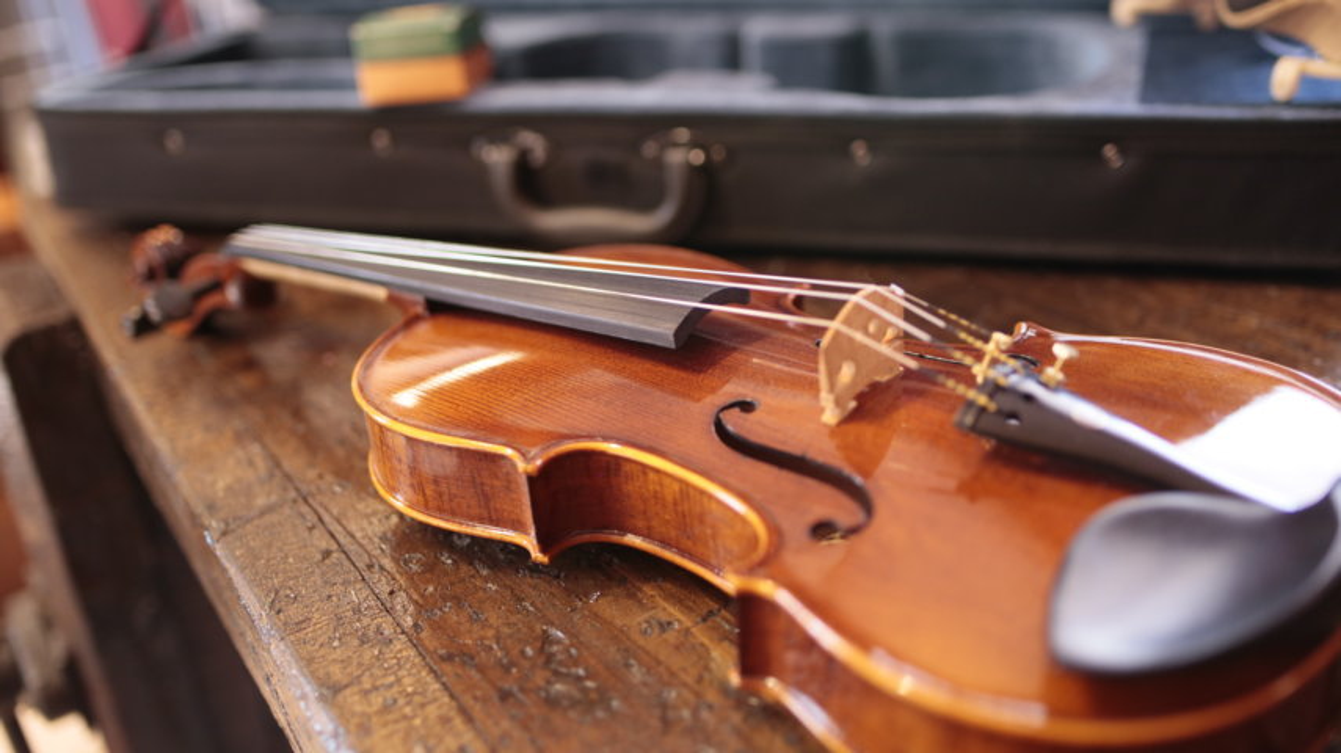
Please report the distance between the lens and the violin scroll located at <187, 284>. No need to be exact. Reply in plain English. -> I'd estimate 57 cm.
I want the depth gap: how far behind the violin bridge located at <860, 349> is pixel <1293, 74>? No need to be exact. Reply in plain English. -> My estimate is 13 cm.
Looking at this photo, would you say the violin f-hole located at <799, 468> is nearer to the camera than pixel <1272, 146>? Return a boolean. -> True
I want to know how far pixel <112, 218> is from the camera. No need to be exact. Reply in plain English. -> The depth is 73 cm.
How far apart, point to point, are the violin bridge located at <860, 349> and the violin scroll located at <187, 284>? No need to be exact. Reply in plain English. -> Just about 32 cm.
